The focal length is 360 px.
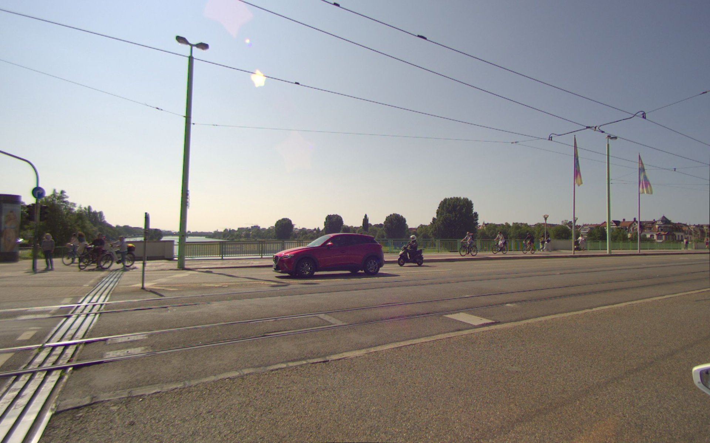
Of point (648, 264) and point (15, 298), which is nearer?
point (15, 298)

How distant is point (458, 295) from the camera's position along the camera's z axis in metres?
7.93

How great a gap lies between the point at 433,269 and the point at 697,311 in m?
7.95

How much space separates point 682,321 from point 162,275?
44.7ft

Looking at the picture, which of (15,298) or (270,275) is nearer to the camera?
(15,298)

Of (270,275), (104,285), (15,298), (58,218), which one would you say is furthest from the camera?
(58,218)

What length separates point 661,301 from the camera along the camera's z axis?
25.0ft

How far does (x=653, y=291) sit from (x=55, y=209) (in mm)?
53131

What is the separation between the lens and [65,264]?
59.6ft

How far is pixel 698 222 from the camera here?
59.9 metres

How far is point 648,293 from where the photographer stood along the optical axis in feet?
27.8

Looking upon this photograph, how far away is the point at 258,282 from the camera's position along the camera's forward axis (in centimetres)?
1027

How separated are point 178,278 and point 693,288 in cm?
1445

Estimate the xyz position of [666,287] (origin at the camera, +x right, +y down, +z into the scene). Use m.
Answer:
(8.01, 1.58, 9.46)

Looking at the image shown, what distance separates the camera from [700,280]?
10971 millimetres

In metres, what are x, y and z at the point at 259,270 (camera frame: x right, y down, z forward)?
(-3.89, 1.76, 14.49)

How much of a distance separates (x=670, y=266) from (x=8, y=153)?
96.7ft

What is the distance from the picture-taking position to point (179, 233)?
17.5m

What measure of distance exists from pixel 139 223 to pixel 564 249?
32496 millimetres

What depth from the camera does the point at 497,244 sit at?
96.7 ft

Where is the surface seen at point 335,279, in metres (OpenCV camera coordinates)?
(-0.66, 1.57, 10.83)

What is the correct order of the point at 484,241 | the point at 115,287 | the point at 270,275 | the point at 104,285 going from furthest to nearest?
the point at 484,241, the point at 270,275, the point at 104,285, the point at 115,287

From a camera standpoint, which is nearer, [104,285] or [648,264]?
[104,285]
